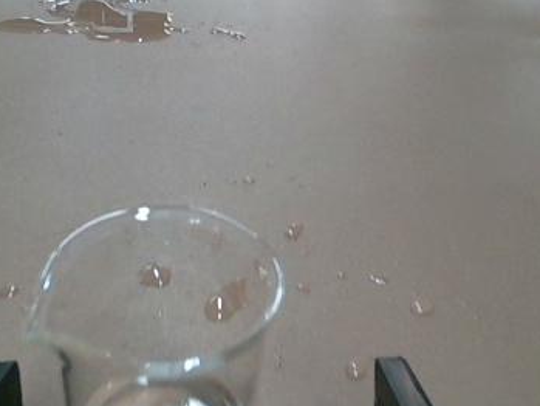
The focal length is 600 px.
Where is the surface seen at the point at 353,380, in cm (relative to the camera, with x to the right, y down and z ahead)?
(2.5, 5.3, 18.7)

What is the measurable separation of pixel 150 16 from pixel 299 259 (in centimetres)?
31.6

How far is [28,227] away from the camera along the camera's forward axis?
0.754 ft

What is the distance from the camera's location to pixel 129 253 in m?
0.224

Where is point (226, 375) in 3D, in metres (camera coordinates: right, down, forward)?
(-0.013, 0.051, 0.183)

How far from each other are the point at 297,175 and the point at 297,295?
0.267ft

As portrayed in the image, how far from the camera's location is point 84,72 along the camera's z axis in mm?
364

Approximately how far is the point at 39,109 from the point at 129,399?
0.648 feet

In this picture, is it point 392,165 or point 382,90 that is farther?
point 382,90

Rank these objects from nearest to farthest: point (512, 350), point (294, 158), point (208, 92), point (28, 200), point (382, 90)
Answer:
point (512, 350) < point (28, 200) < point (294, 158) < point (208, 92) < point (382, 90)

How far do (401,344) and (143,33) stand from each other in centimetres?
32.0

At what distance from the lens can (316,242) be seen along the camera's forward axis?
24.2cm

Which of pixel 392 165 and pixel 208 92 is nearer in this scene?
pixel 392 165

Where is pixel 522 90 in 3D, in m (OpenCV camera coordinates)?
(0.168, -0.075, 0.402)

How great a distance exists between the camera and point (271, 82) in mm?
377

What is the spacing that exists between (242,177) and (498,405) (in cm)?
14.1

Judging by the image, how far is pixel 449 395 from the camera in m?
0.186

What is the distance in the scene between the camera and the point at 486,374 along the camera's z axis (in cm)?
19.4

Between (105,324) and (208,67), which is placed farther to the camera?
(208,67)

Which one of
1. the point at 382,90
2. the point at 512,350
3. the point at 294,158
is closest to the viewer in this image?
the point at 512,350

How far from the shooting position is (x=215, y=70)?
384mm

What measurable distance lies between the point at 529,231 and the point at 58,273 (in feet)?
0.636

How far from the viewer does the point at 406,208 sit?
0.883ft
